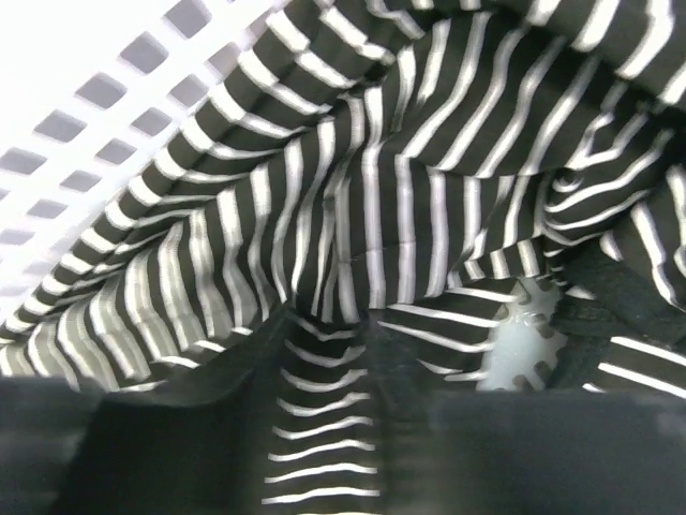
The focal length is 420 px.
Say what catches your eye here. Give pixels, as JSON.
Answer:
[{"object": "basket", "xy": [64, 97]}]

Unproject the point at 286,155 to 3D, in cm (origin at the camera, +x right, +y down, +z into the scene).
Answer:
(-1.6, -3.1, 12.5)

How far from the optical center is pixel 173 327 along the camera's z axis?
0.148 m

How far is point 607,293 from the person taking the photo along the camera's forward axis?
0.119m

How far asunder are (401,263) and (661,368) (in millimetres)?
81

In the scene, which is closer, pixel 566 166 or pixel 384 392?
pixel 384 392

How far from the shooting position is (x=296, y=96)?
0.369 feet

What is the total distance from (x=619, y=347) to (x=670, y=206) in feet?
0.145

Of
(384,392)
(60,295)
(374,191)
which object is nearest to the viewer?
(384,392)

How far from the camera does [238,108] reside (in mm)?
112

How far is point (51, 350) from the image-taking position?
0.159 metres

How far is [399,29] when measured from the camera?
107mm

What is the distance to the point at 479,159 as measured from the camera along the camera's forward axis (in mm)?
116

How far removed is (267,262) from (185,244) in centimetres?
2.7

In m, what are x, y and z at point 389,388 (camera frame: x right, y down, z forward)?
(0.009, 0.023, 0.075)

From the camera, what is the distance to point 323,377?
0.461ft

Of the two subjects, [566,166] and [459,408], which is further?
[566,166]

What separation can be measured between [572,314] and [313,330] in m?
0.083
